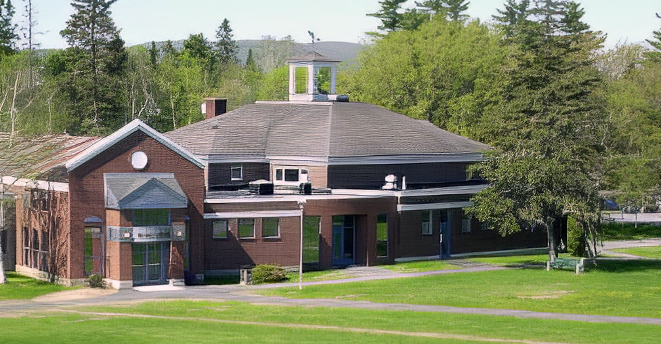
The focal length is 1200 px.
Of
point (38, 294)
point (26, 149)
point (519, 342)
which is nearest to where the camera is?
point (519, 342)

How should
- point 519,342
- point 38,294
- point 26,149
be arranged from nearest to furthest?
1. point 519,342
2. point 38,294
3. point 26,149

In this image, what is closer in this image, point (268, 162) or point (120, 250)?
point (120, 250)

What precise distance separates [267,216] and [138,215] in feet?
28.4

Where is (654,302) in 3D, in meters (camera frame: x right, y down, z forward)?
(14.62, 5.88, 54.07)

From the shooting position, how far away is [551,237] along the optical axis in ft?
222

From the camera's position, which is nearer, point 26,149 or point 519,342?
point 519,342

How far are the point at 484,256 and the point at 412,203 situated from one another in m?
7.34

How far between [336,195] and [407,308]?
1760 centimetres

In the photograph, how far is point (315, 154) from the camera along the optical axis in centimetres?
7368

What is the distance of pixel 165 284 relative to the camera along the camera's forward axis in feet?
197

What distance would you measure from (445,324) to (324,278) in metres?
17.7

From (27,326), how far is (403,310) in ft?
52.1

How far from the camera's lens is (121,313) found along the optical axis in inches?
1924

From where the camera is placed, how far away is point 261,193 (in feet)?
228

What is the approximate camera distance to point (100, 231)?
6023cm

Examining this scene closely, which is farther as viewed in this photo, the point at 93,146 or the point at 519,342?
the point at 93,146

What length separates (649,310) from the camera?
51503mm

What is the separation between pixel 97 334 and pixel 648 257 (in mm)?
45123

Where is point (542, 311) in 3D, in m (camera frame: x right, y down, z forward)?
(9.09, 5.98, 51.46)

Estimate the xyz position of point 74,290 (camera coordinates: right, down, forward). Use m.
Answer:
(-12.33, 5.73, 57.73)

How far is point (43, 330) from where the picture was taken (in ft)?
140

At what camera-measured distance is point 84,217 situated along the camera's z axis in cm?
5979
